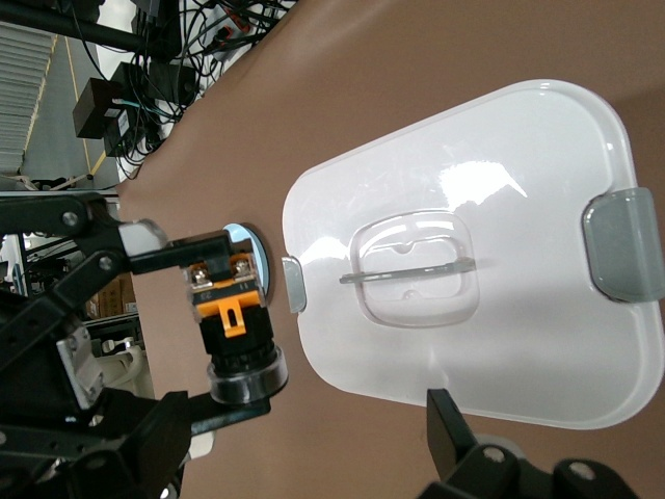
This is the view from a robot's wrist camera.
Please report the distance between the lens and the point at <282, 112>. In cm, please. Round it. About 70 cm
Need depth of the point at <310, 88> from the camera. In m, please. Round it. About 0.64 m
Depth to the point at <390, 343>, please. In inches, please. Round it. About 15 in
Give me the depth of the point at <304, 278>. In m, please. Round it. About 0.45 m
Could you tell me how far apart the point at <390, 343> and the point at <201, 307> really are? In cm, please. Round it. About 22 cm
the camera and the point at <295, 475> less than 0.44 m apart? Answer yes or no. No
